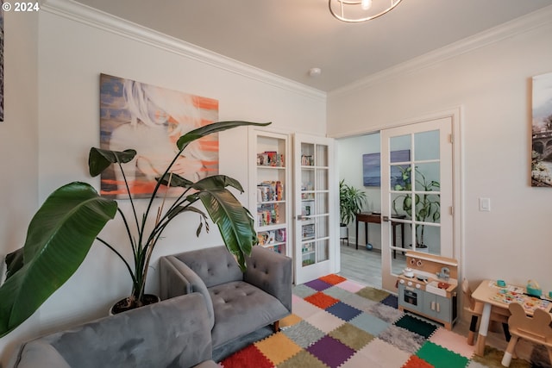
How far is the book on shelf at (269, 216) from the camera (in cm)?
310.9
